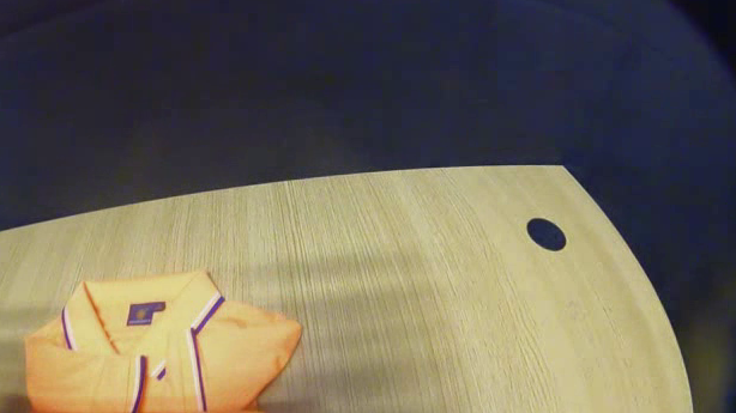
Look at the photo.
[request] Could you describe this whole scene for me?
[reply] An orange shirt with a striped-edge collar lies on a light wood-grain table with a curved edge. There is a dark round hole near the table's far right corner. The area beyond the table is dark and bluish.
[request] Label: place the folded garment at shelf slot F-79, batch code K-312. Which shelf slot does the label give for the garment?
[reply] F-79
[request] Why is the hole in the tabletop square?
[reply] It isn't; it's round.
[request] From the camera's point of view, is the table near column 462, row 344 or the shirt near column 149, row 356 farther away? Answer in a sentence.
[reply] That's the table.
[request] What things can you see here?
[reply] An orange collared shirt and a wood-grain table with a dark hole in it, against a dark background.
